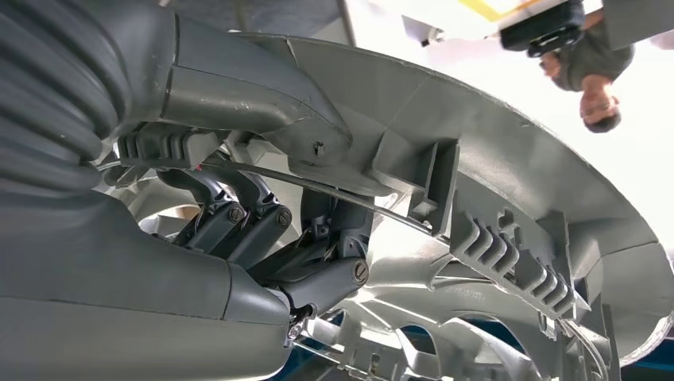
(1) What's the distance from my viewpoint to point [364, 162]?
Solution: 13.0 centimeters
